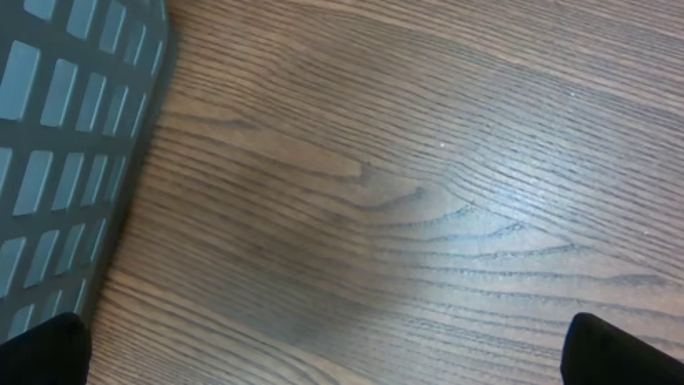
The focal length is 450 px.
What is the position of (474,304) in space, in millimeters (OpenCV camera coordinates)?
(80, 68, 277)

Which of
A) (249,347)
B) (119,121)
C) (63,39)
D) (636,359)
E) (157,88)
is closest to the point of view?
(636,359)

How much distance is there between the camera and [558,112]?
273 mm

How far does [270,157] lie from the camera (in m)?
0.28

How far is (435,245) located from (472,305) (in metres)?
0.04

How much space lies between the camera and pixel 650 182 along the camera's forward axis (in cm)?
27.0

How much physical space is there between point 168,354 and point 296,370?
0.280 feet

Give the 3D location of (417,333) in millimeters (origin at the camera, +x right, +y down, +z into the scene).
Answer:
(46, 87, 279)

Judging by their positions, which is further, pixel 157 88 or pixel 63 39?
pixel 157 88

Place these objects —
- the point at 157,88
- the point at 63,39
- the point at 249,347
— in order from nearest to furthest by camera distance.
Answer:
1. the point at 63,39
2. the point at 157,88
3. the point at 249,347

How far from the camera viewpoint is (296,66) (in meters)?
0.28

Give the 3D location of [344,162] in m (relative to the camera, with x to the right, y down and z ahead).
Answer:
(0.001, -0.019, 0.281)

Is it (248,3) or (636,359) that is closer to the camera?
(636,359)

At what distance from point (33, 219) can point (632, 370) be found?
20.0cm

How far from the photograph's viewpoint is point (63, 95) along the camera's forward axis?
0.557 ft

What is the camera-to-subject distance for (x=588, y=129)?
27.2cm

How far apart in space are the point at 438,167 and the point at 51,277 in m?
0.22

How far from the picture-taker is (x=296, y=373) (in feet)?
0.93

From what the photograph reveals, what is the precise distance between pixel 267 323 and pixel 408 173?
0.13 meters

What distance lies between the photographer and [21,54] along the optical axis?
0.14 metres

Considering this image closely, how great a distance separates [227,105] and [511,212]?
0.620ft

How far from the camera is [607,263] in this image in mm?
272

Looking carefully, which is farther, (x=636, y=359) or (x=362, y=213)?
(x=362, y=213)
